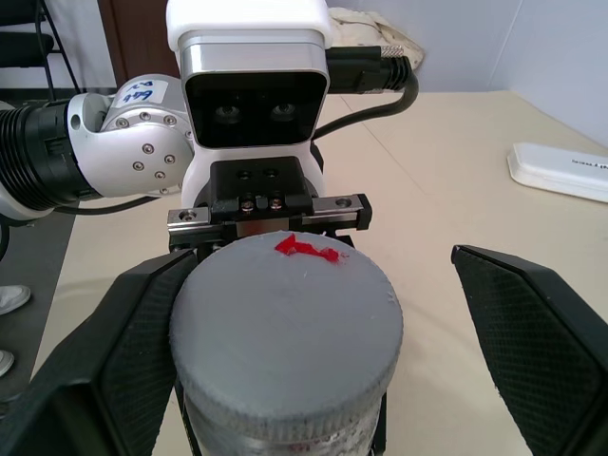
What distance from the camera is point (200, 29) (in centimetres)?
9.6

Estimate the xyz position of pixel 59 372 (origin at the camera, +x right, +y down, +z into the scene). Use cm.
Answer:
(-3.6, 2.2, 5.6)

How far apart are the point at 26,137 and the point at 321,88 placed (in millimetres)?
167

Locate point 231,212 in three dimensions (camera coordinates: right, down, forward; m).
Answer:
(-0.022, -0.005, 0.127)

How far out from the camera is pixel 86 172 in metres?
0.197

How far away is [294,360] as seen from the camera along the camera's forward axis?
69 mm

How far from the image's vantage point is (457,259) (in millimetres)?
101

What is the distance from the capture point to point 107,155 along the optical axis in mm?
193

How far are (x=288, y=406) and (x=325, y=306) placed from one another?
0.022m

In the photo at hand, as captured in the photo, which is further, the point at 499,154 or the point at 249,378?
the point at 499,154

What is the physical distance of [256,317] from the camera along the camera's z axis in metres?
0.076

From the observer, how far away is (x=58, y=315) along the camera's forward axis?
0.304 m

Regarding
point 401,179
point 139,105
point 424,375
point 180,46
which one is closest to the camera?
point 180,46

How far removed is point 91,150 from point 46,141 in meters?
0.025

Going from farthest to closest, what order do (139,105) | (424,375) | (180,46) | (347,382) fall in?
1. (424,375)
2. (139,105)
3. (180,46)
4. (347,382)

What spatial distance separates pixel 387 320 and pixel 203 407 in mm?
39

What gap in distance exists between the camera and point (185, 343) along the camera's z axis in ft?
0.239

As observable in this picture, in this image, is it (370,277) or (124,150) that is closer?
(370,277)

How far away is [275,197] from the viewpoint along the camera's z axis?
0.135 m

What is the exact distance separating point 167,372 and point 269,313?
24 mm

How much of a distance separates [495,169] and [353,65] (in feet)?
1.550

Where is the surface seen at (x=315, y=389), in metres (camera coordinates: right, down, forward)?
(0.003, 0.028, 0.064)

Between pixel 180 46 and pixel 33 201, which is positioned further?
pixel 33 201
